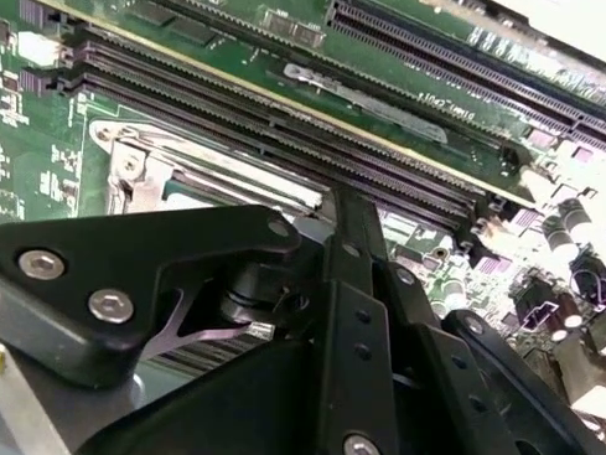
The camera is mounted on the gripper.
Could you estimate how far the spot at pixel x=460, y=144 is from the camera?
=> It's 5.4 in away.
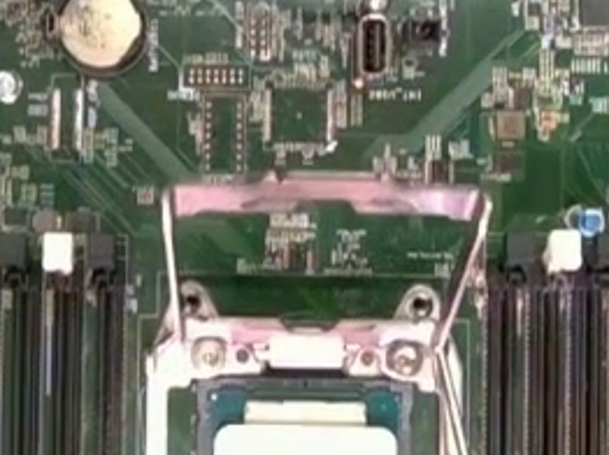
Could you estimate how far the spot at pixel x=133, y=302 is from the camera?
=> It's 8.8 in away.
